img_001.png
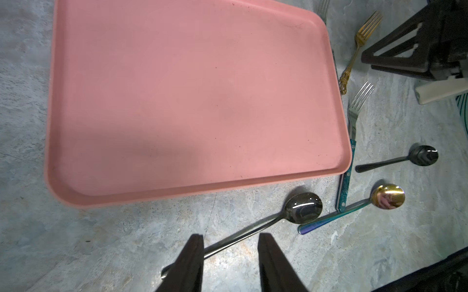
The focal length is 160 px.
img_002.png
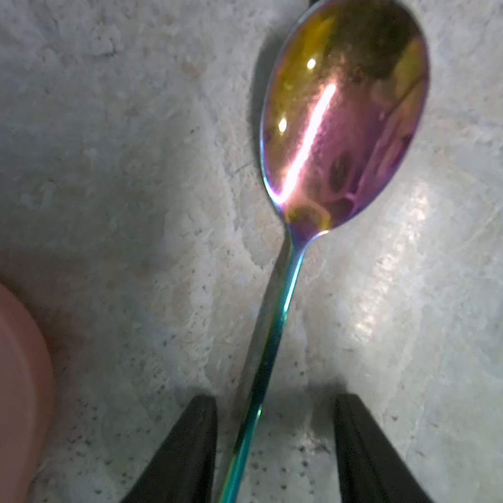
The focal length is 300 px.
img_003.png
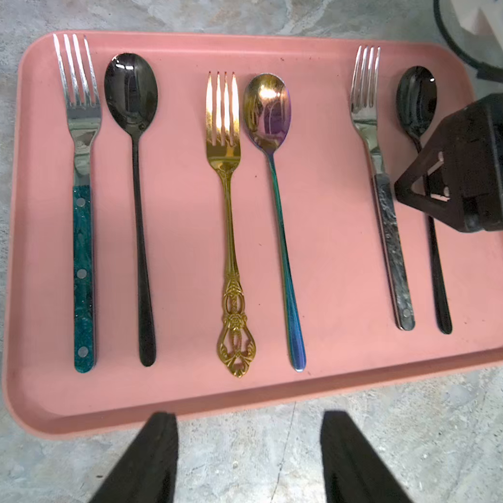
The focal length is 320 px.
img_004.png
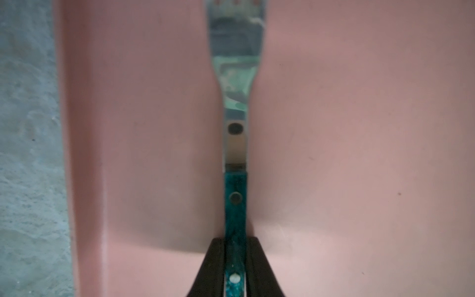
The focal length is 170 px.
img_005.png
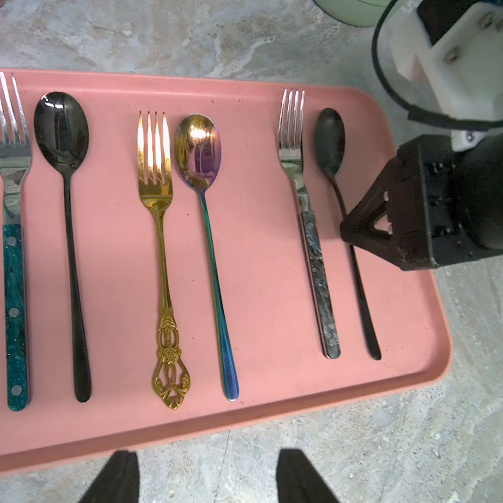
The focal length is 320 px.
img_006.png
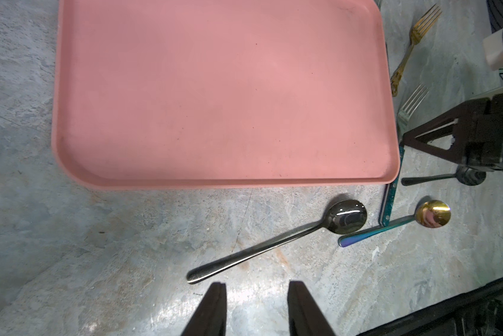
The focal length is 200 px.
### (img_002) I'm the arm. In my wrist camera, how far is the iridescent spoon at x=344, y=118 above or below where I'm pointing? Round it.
A correction of 3 inches up.

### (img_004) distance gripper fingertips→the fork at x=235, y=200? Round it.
1 inch from the fingertips.

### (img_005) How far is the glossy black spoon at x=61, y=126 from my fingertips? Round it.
Approximately 9 inches.

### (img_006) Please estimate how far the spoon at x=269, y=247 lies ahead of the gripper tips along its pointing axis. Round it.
Roughly 3 inches ahead of the tips.

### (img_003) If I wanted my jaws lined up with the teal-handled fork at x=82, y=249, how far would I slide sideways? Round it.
About 4 inches to the left.

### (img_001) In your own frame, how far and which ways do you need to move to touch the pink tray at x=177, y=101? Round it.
It needs 3 inches to the left, 2 inches up and 6 inches forward.

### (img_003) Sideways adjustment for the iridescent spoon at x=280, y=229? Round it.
It comes to 1 inch to the right.

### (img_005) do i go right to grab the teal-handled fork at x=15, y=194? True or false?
False

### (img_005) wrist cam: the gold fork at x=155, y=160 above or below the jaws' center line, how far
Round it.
Roughly 2 inches up.

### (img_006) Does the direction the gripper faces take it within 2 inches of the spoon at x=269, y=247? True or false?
False

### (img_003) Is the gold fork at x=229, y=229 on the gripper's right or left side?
I'd say left.

